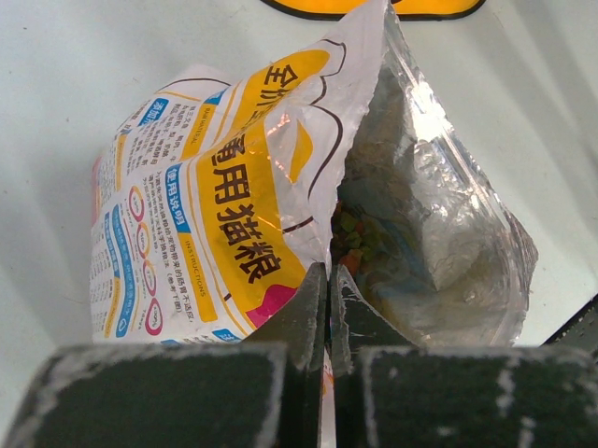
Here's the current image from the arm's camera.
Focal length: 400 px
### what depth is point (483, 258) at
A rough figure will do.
About 22 cm.

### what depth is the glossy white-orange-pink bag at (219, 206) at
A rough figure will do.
About 19 cm.

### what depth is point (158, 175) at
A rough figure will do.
About 23 cm.

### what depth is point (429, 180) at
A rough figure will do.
About 22 cm.

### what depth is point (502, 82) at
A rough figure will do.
About 52 cm.

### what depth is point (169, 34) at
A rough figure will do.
About 45 cm.

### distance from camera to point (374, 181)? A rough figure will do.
Around 24 cm.

